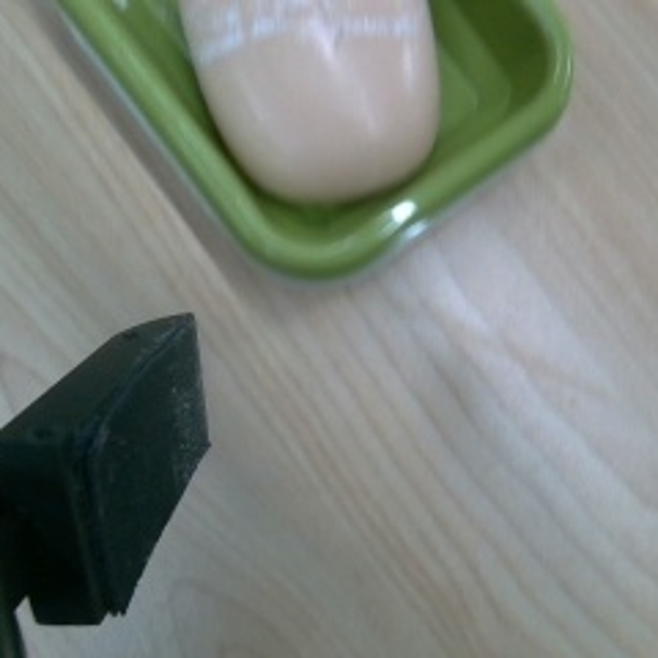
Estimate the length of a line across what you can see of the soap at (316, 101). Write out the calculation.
Physical size ≈ 5.4 cm
Opposite edges: (206, 101), (440, 101)
Apparent size = 440 - 206 = 234 px
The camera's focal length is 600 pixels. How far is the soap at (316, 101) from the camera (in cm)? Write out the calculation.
Distance from the camera = focal length × physical size / apparent size = 600 × 5.4 / 234 = 13.8 cm
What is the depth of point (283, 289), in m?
0.165
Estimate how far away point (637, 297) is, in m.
0.177
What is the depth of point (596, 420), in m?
0.173
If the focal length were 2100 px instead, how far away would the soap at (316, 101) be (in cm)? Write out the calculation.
Distance from the camera = focal length × physical size / apparent size = 2100 × 5.4 / 234 = 48.5 cm
